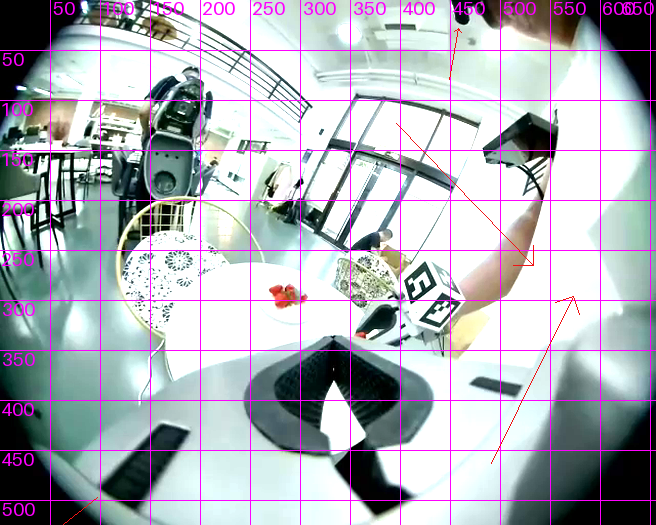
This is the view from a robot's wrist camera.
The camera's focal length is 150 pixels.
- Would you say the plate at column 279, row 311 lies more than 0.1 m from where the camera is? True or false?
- true
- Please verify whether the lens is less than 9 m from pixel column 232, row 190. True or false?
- true
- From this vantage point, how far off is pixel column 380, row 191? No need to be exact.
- About 3.5 m from the camera.
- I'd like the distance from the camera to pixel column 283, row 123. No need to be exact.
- It's about 3.5 m away.
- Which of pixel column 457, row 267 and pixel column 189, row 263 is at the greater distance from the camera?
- Pixel column 457, row 267 is deeper.
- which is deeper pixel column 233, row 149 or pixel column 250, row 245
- I'd go with pixel column 233, row 149.
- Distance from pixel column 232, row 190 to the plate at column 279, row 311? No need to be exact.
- Roughly 5.7 m.
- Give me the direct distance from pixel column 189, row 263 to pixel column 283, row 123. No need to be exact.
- The distance is about 5.0 m.
